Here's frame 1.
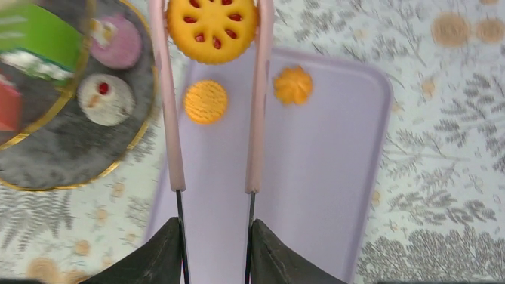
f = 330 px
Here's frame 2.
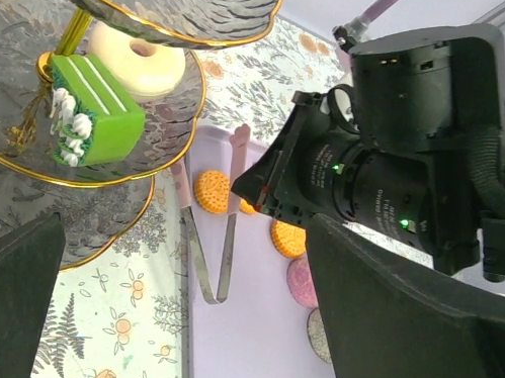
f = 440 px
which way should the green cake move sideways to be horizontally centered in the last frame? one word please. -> Right.
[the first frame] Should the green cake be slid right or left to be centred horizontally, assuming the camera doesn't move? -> Right.
